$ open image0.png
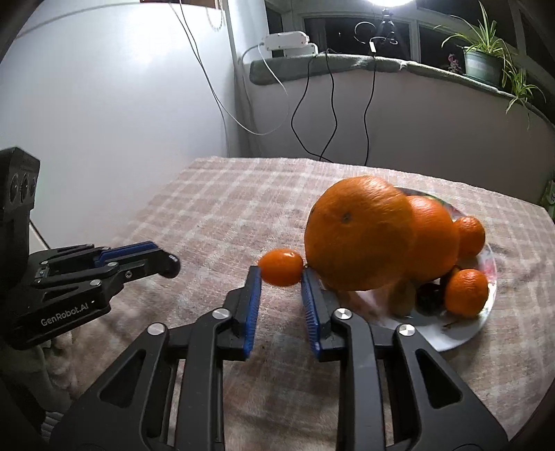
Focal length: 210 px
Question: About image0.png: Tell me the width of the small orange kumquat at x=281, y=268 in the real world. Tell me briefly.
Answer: roughly 0.025 m

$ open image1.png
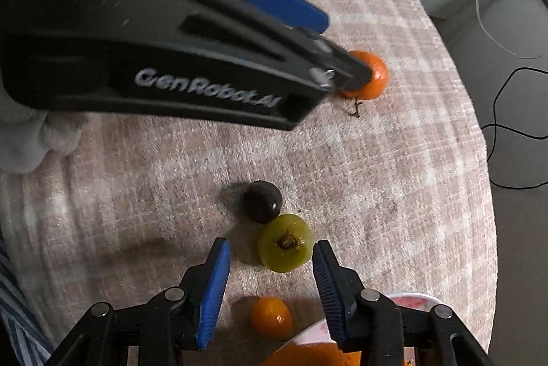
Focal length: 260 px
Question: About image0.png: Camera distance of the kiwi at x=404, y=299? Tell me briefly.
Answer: Close to 0.128 m.

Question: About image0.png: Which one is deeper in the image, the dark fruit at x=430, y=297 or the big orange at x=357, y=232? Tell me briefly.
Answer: The dark fruit.

